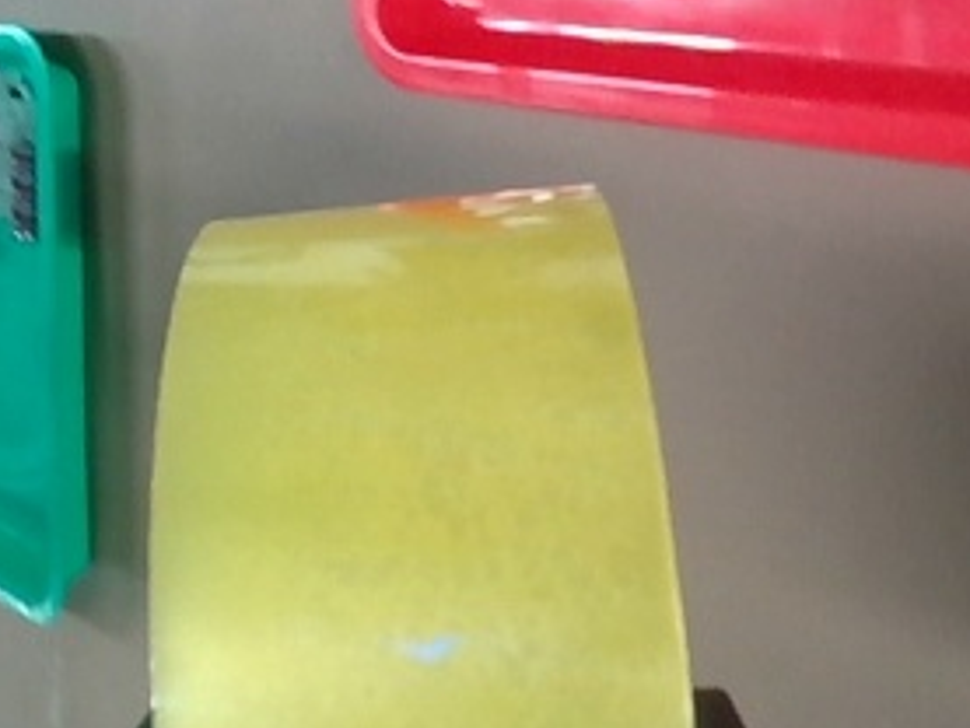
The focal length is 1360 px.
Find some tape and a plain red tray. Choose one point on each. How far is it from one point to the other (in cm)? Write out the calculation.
Tape: at (418, 635), depth ~ 13.2 cm
Plain red tray: at (831, 8), depth ~ 41.6 cm
Gap across the image ~ 15.0 cm
Depth gap = 41.6 - 13.2 = 28.4 cm
Straight-line distance = sqrt(gap across the image**2 + depth gap**2) = sqrt(15.0**2 + 28.4**2) = 32.1 cm
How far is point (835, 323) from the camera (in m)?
0.430
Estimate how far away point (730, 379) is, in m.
0.460
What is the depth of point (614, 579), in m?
0.132
